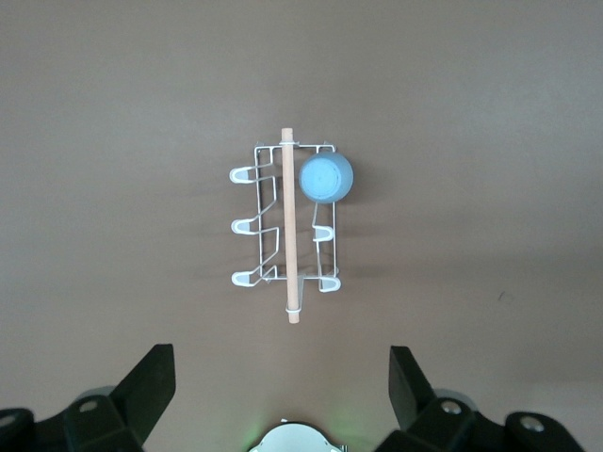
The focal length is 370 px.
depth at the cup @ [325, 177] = 459 millimetres
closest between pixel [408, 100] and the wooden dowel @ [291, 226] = the wooden dowel @ [291, 226]
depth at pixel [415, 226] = 629 millimetres
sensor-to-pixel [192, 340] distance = 683 millimetres
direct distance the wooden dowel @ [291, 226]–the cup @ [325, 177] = 75 millimetres
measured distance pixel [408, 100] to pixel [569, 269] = 409 millimetres
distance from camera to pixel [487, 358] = 668 millimetres
